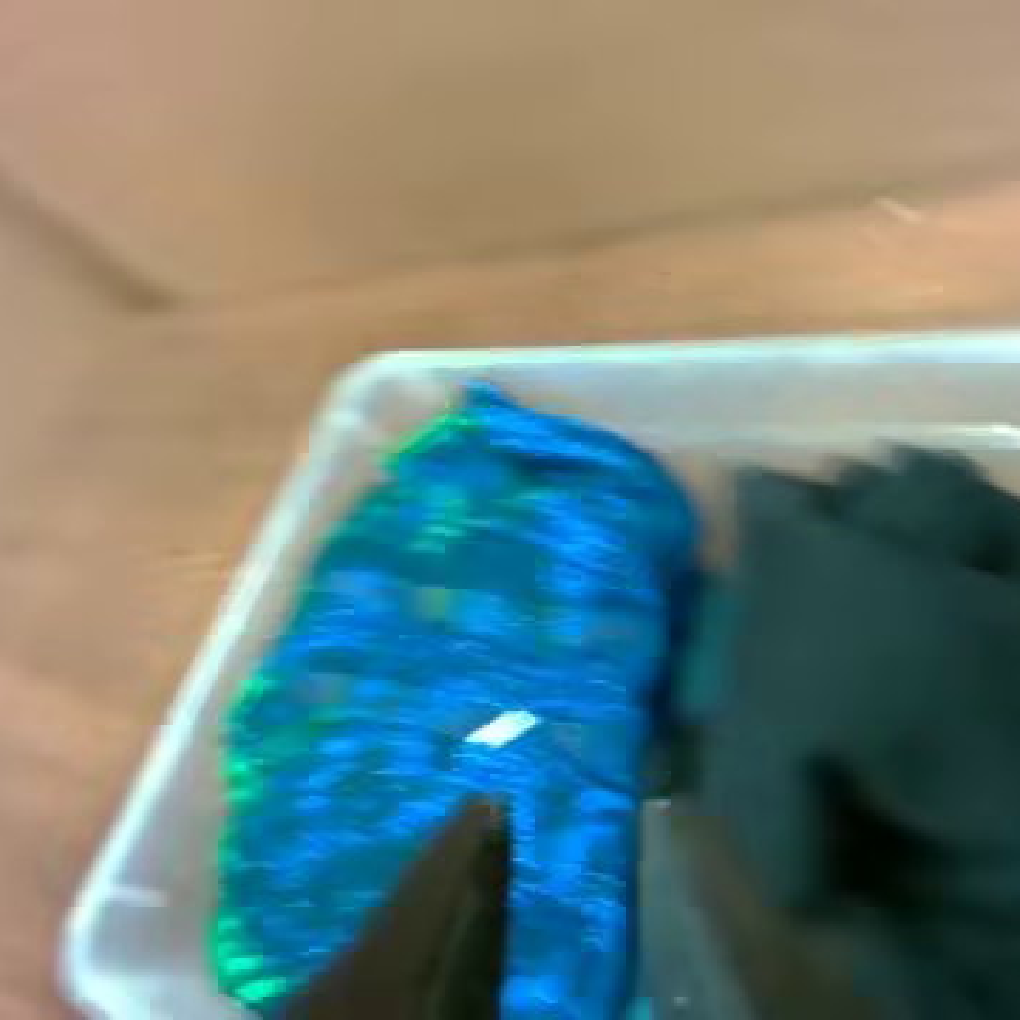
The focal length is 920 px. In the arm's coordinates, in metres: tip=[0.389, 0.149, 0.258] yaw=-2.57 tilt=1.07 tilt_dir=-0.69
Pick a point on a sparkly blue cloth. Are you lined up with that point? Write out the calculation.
Sparkly blue cloth: at (457, 675)
Going straight down, the gripper lands at: (976, 1005)
Gap right in the picture ~ -0.132 m
Gap up in the picture ~ 0.097 m
Picture right, in the arm's axes = (cos(yaw), sin(yaw)) = (cos(-2.57), sin(-2.57)) = (-0.841, -0.541)
Picture up, in the arm's axes = (-sin(yaw), cos(yaw)) = (0.541, -0.841)
Move = gap right * picture right + gap up * picture up = -0.132 * (-0.841, -0.541) + 0.097 * (0.541, -0.841) = (0.163, -0.010) m
Goal = tip + move = (0.389, 0.149) + (0.163, -0.010) = (0.552, 0.139) m
Distance to move = sqrt(0.163**2 + (-0.010)**2) = 0.163 m
Lined up (within 0.02 m)? 0.163 >= 0.02, so no
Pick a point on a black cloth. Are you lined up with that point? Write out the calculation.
Black cloth: at (973, 777)
Going straight down, the gripper lands at: (976, 1005)
Gap right in the picture ~ 0.024 m
Gap up in the picture ~ 0.041 m
Picture right, in the arm's axes = (cos(yaw), sin(yaw)) = (cos(-2.57), sin(-2.57)) = (-0.841, -0.541)
Picture up, in the arm's axes = (-sin(yaw), cos(yaw)) = (0.541, -0.841)
Move = gap right * picture right + gap up * picture up = 0.024 * (-0.841, -0.541) + 0.041 * (0.541, -0.841) = (0.002, -0.047) m
Goal = tip + move = (0.389, 0.149) + (0.002, -0.047) = (0.391, 0.102) m
Distance to move = sqrt(0.002**2 + (-0.047)**2) = 0.047 m
Lined up (within 0.02 m)? 0.047 >= 0.02, so no
